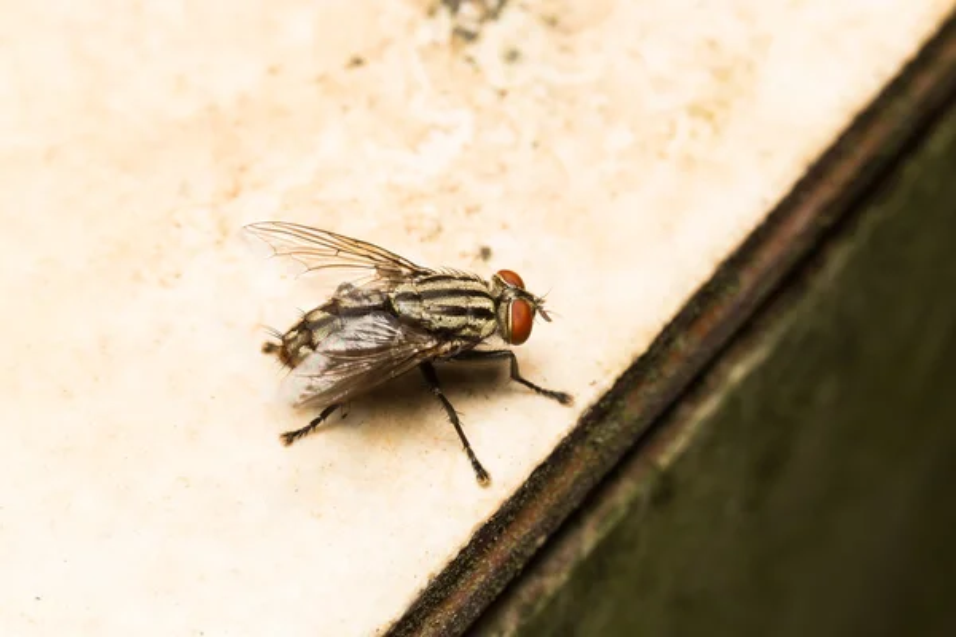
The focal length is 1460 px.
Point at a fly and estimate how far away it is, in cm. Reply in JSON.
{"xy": [392, 324], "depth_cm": 5.7}
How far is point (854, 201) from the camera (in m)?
0.064
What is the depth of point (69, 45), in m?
0.066
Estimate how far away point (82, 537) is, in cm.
5.3
